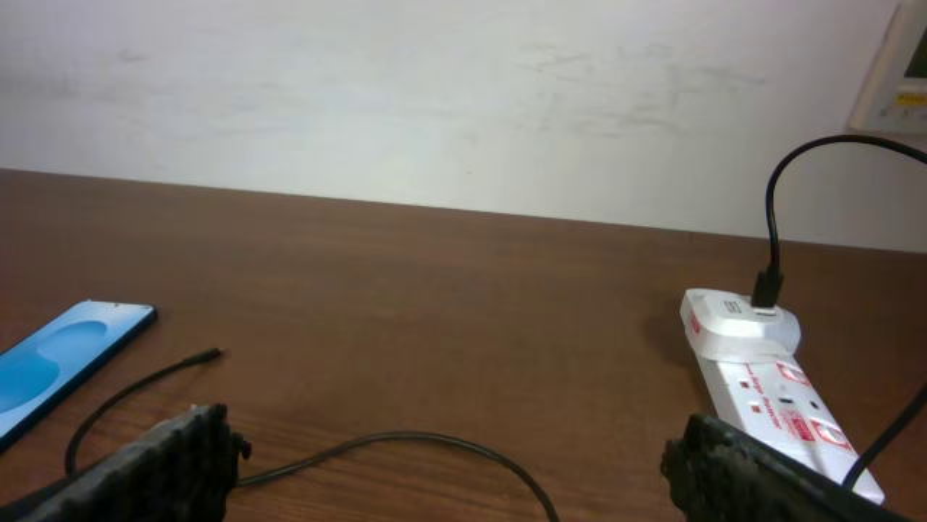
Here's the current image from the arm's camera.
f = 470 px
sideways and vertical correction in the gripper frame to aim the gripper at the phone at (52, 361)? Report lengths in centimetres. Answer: left by 30.2 centimetres and down by 14.0 centimetres
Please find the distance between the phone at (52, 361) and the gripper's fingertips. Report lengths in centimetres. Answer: approximately 39.2 centimetres
